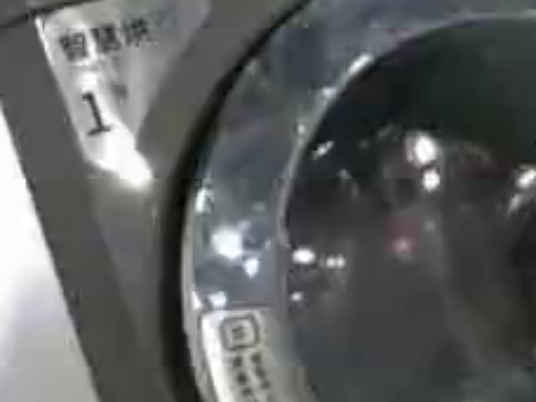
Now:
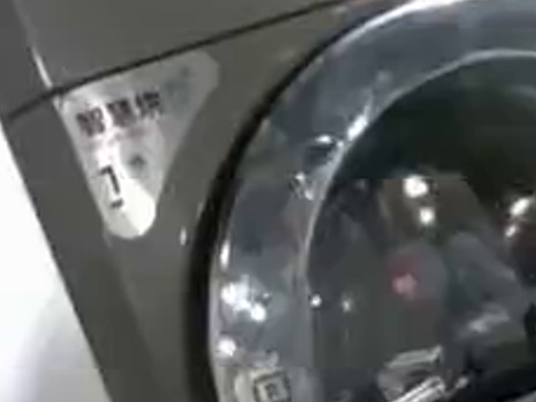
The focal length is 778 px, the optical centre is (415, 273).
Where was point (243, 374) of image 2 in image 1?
[209, 316]
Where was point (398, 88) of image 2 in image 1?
[393, 40]
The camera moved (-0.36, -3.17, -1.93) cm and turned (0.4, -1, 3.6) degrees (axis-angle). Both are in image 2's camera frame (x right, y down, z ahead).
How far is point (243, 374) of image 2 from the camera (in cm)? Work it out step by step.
Match in image 1: (209, 316)
Lens distortion: small
Corrected for the turn = (209, 316) rotated by (-0.4, 1, -3.6) degrees = (227, 334)
Parallax in y = 334 - 374 = -40 px
Pixels from centre = 334 - 273 = 61 px
Depth = (focal length * move down - pixels from centre * move ahead) / parallax = (778 * (-3.17) - 61 * (-1.93)) / (-40) = (-2466.26 - (-117.73)) / (-40) = -2348.53 / (-40) = 58.7 cm
